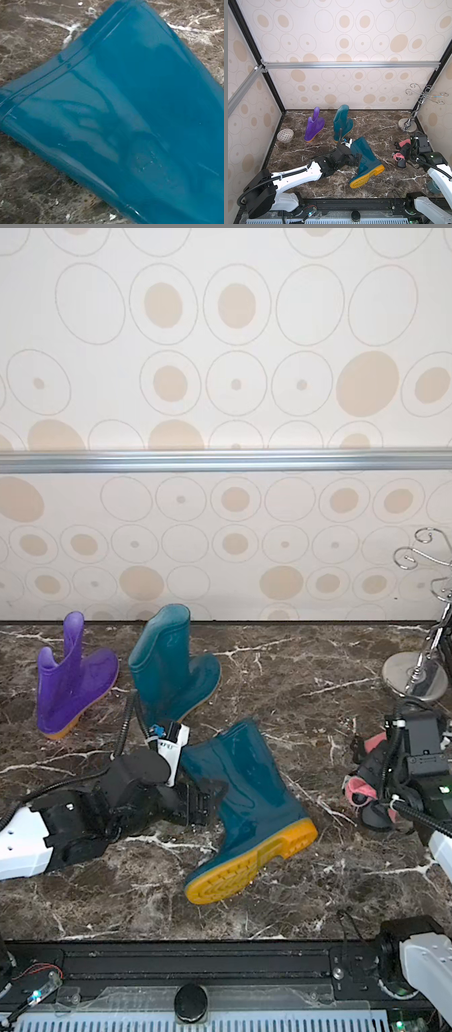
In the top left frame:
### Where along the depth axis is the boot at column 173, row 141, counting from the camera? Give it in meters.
About 0.241 m

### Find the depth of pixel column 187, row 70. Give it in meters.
About 0.261 m

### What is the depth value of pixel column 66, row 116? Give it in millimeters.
About 233 mm

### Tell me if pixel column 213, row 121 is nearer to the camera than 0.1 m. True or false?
False

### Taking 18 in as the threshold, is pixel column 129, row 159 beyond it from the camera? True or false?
False

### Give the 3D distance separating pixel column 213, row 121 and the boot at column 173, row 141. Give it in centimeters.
About 4.4 cm

